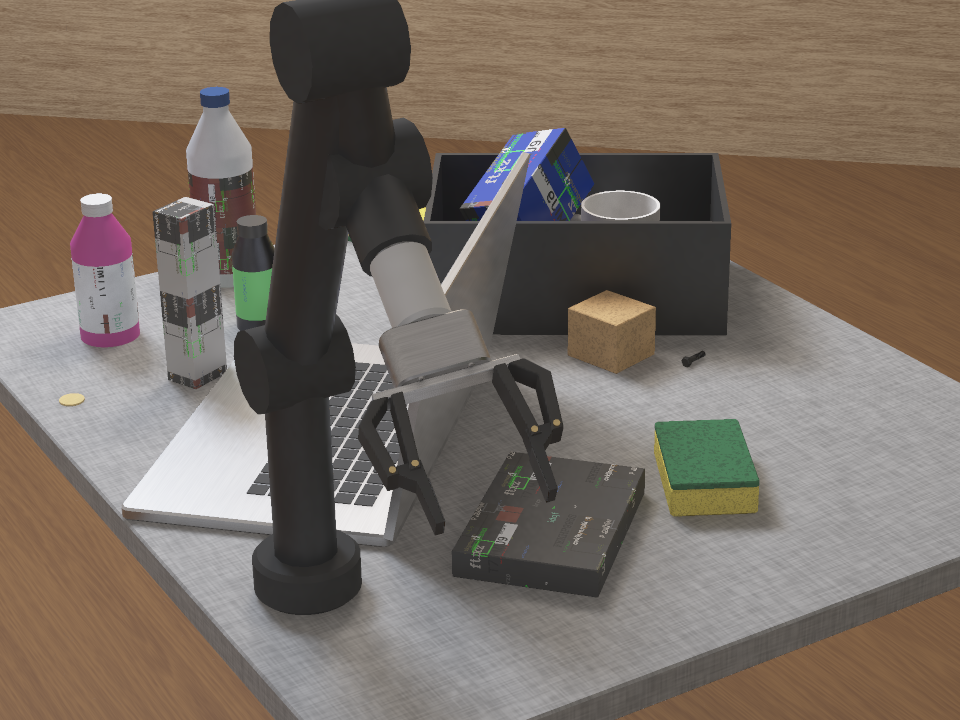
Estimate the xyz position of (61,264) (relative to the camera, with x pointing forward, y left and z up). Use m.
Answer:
(4.123, 0.859, 0.196)

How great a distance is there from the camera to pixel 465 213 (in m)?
2.014

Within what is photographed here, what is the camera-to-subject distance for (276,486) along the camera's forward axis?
153.1cm

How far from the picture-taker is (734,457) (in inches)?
67.24

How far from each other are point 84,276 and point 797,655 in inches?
50.63

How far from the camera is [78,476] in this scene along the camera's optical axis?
178.1cm

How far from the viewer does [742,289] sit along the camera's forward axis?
82.80 inches

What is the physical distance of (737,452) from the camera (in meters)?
1.716

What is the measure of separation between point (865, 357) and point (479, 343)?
750 mm

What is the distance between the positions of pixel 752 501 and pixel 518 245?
417 millimetres

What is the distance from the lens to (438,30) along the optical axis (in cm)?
466.6

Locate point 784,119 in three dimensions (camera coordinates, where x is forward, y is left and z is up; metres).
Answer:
(4.585, -0.695, 0.549)

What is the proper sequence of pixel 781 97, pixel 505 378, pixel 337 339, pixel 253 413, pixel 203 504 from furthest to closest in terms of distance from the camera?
pixel 781 97 → pixel 253 413 → pixel 203 504 → pixel 337 339 → pixel 505 378

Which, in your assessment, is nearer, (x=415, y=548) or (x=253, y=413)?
(x=415, y=548)

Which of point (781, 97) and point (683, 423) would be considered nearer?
point (683, 423)

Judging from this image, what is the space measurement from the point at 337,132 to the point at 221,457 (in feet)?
1.698

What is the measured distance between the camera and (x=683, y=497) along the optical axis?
5.490 ft
